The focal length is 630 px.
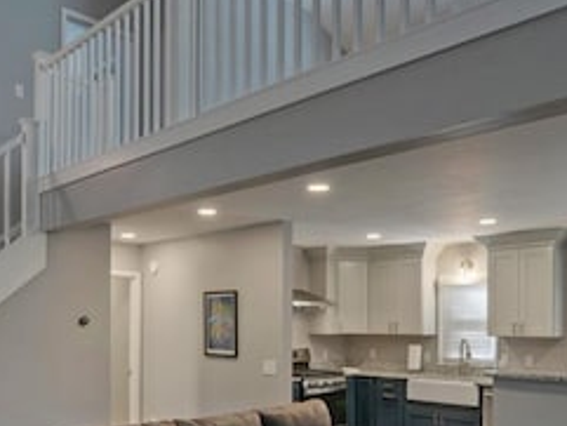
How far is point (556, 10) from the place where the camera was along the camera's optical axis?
7.33 ft

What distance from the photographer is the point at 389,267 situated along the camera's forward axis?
7.68m

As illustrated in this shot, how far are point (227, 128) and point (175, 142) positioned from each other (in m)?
0.54

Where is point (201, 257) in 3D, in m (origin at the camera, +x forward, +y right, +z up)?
(6.74, -0.88, -0.51)

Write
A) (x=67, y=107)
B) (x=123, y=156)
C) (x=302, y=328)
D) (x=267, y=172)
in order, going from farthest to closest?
(x=302, y=328)
(x=67, y=107)
(x=123, y=156)
(x=267, y=172)

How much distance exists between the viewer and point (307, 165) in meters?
3.09

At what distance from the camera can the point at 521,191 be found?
4.41 m

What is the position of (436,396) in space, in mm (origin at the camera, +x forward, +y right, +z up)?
(6338, 1568, -1905)

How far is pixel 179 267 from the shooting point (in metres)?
7.01

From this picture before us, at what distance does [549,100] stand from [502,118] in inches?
8.0

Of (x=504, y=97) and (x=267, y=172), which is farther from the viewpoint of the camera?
(x=267, y=172)

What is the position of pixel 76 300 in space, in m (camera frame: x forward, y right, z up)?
(5.33, -1.77, -0.76)

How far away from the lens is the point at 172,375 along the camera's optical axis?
22.5 feet

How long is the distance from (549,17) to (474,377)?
5073mm

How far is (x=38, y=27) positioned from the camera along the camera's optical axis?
6.62 metres

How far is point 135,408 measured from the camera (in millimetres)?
7180

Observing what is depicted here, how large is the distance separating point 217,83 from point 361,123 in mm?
1216

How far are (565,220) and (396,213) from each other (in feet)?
5.56

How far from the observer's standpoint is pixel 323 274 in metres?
7.84

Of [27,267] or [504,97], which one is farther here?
[27,267]

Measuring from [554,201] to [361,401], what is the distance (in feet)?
11.3

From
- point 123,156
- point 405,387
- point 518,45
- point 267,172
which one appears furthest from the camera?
point 405,387

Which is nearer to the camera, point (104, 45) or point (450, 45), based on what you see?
point (450, 45)
